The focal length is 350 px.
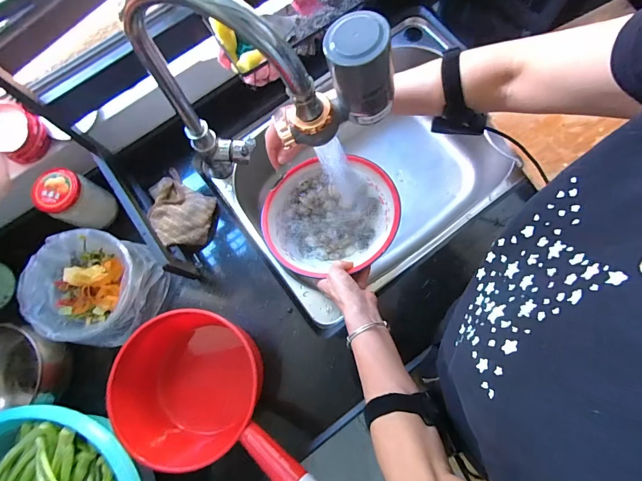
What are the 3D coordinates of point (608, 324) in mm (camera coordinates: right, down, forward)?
(154, 45, 187)

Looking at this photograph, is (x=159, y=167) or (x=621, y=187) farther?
(x=159, y=167)

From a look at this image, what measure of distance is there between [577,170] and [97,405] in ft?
2.46

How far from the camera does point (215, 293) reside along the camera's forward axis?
0.62 metres

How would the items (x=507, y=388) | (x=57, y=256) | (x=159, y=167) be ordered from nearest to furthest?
(x=507, y=388) < (x=57, y=256) < (x=159, y=167)

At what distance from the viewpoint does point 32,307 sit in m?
0.54

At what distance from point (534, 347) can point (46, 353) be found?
0.64 meters

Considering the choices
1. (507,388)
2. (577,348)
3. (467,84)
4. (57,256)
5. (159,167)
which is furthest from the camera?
(159,167)

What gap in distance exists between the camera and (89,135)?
1.803 feet

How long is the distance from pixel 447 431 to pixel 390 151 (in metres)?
0.66

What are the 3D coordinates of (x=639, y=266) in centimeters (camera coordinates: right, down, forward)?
(16.8, 1.4, 18.5)

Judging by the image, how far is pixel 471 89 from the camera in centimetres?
41.4

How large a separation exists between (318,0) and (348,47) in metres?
0.27

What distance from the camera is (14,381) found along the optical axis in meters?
0.57

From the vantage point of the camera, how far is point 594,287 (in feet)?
0.68

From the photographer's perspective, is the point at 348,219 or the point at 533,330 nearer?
the point at 533,330

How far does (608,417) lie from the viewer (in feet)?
0.54

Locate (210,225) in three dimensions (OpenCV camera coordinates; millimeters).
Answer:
(-194, -26, 617)

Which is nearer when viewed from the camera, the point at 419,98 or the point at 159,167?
the point at 419,98

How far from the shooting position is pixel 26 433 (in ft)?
1.55

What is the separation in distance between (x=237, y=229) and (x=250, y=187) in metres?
0.20

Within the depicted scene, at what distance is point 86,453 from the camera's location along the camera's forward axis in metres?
0.47

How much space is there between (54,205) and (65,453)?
34.9 cm
